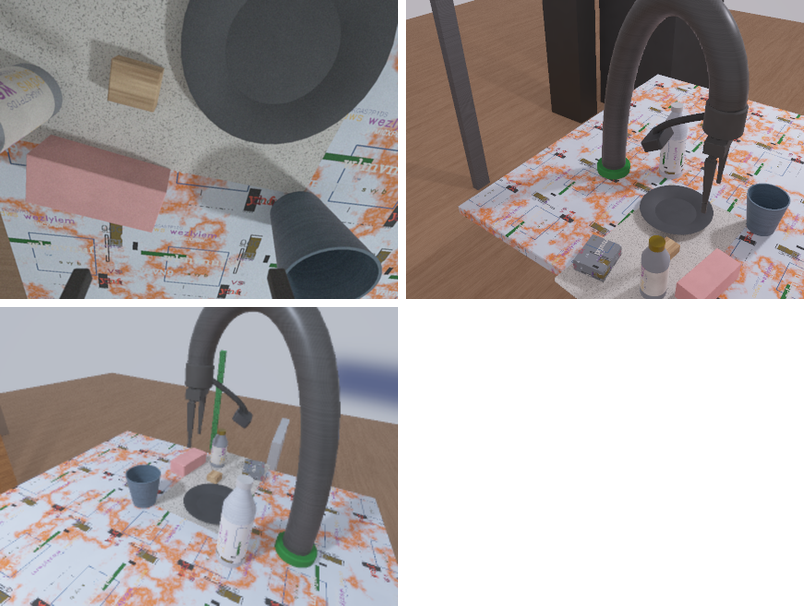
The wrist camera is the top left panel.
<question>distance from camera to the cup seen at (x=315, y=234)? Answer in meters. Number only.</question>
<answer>0.223</answer>
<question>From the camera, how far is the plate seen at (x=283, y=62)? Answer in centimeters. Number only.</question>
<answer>21.8</answer>
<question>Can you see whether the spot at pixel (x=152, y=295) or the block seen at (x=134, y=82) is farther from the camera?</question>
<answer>spot at pixel (x=152, y=295)</answer>
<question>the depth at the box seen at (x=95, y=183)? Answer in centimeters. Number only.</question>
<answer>23.3</answer>
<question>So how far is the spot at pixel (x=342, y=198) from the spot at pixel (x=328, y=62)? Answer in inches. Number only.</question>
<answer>6.6</answer>
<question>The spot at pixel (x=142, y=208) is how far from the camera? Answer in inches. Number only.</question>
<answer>9.8</answer>
